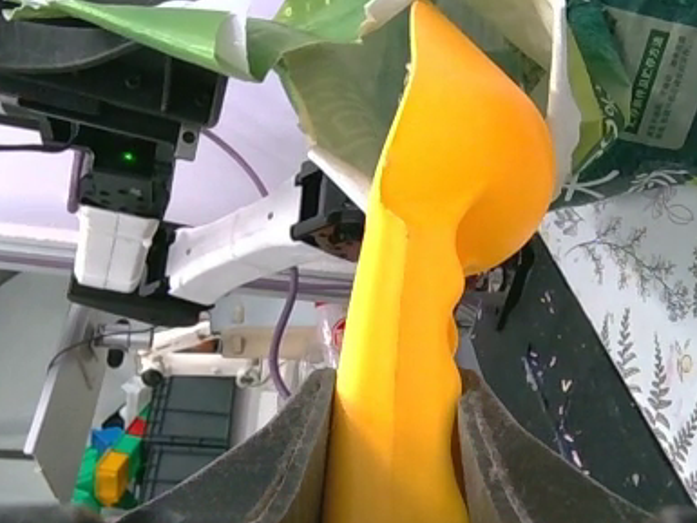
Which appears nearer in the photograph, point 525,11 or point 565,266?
point 525,11

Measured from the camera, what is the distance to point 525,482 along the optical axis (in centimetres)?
8.3

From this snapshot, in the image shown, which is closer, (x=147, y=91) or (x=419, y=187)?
(x=419, y=187)

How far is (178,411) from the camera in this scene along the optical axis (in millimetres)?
3047

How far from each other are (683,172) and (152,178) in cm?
31.2

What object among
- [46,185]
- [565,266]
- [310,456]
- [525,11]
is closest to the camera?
[310,456]

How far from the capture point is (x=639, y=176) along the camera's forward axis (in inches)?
11.44

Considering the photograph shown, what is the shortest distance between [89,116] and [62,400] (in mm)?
704

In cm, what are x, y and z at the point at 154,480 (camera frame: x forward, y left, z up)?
(278.5, 74.7, -85.1)

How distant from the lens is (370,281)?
144 millimetres

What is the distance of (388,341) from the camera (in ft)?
0.43

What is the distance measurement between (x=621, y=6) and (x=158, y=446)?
2914 mm

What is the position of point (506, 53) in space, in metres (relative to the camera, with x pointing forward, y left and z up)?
(0.236, -0.053, 0.069)

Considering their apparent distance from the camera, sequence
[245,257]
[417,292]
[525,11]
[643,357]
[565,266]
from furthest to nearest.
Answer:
[245,257] → [565,266] → [643,357] → [525,11] → [417,292]

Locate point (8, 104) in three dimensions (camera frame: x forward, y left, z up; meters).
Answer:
(0.398, 0.182, 0.084)

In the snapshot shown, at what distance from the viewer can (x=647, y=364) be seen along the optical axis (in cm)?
32.1

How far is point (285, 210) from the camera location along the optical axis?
568 millimetres

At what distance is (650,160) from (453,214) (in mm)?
153

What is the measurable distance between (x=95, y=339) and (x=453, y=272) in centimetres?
96.5

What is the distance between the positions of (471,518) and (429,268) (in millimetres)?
62

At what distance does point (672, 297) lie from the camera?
30.9cm

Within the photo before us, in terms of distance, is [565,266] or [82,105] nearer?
[82,105]

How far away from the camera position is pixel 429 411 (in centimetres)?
11.9
